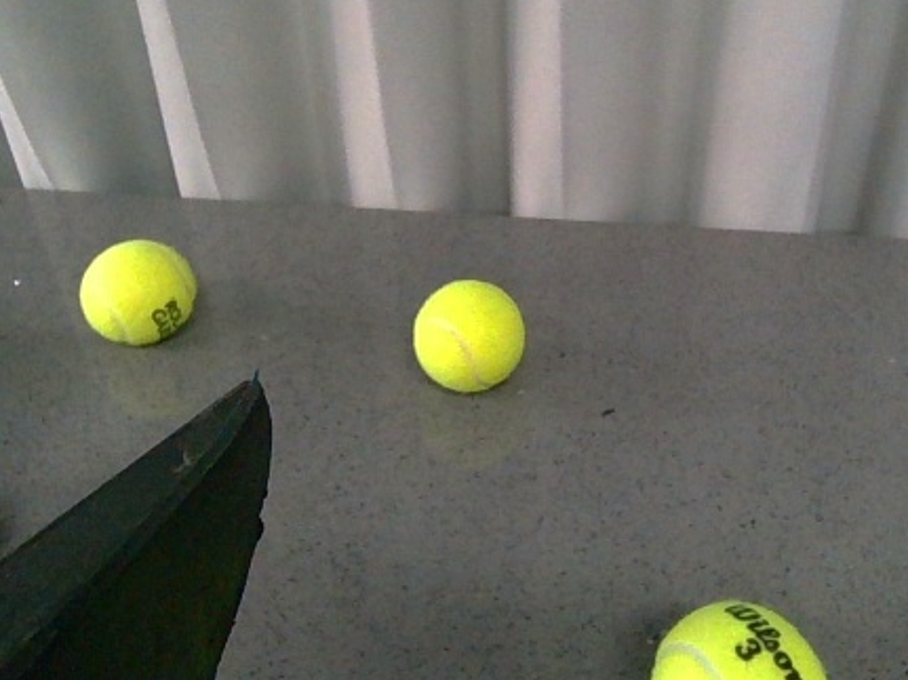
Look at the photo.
### How much more must the gripper move forward for its fingers to be level with the tennis ball at (732, 660), in cm?
10.8 cm

### What side-to-side motion aligns the claw with the tennis ball at (732, 660), in cm?
6.2 cm right

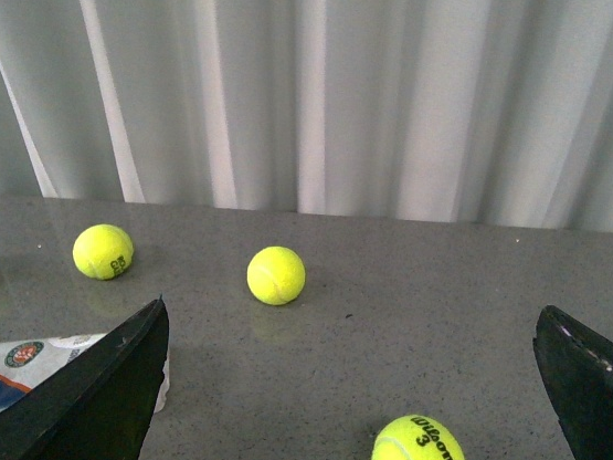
### How much more must the gripper move forward for its fingers to be level with the tennis ball at (414, 446), in cm?
10.8 cm

### What side-to-side motion aligns the claw with the tennis ball at (414, 446), in cm?
6.6 cm right

